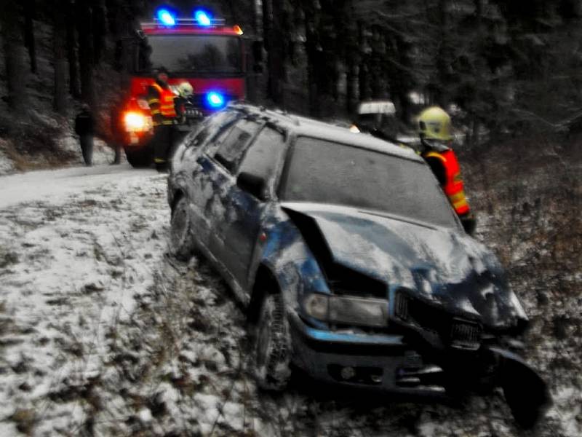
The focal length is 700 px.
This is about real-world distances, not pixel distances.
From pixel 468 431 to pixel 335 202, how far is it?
1880 mm

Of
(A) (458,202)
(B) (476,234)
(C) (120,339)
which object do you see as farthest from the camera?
(B) (476,234)

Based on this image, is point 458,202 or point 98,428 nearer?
point 98,428

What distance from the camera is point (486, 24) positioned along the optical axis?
16.0 metres

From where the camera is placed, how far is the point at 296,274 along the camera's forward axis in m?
4.44

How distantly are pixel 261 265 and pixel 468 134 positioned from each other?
1431 cm

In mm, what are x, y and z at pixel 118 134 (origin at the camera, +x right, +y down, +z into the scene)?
(-4145, -2025, 16797)

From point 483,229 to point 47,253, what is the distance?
18.5ft

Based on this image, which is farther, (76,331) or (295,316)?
(76,331)

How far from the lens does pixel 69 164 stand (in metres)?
22.0

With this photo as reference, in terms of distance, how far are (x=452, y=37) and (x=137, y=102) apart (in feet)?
23.9

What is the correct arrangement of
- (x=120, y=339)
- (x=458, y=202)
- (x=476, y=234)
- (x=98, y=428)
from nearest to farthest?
1. (x=98, y=428)
2. (x=120, y=339)
3. (x=458, y=202)
4. (x=476, y=234)

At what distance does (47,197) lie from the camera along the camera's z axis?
1030 centimetres

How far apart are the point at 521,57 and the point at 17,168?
13317 millimetres

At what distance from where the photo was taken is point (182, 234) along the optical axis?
7.21m

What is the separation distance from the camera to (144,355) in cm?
510

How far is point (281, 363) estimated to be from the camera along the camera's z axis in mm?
4512

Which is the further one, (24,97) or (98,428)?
(24,97)

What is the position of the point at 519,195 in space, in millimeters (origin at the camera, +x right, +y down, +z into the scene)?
(3556, -356, 10836)

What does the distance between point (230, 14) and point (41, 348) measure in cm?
4233

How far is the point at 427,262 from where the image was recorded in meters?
4.62

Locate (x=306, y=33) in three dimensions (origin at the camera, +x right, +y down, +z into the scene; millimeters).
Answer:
(639, -7535, 28484)

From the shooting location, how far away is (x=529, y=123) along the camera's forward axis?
14719mm
